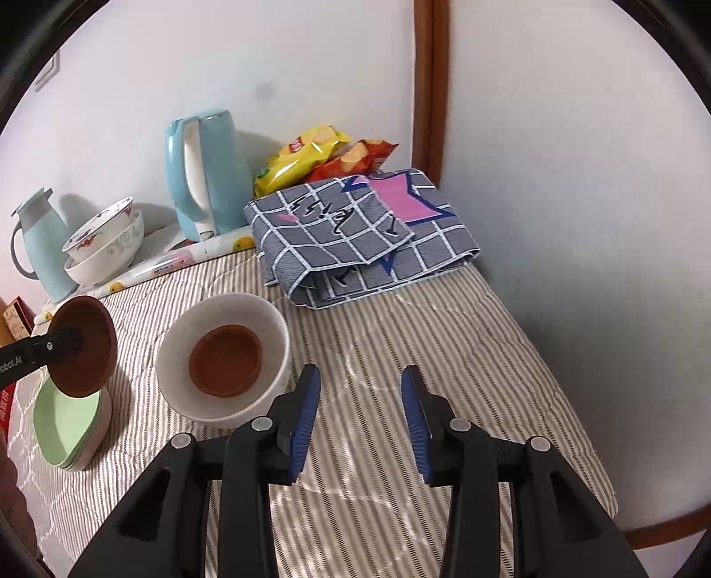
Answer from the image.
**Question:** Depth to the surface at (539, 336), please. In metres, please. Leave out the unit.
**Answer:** 0.386

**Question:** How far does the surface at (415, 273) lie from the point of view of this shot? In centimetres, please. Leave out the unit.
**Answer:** 32.8

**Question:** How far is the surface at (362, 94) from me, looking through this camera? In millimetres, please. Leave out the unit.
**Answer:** 432

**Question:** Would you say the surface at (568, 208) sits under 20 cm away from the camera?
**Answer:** No.

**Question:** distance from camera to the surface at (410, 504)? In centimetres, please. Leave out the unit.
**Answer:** 16.7

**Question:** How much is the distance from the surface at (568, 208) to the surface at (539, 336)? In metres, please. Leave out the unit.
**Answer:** 0.216

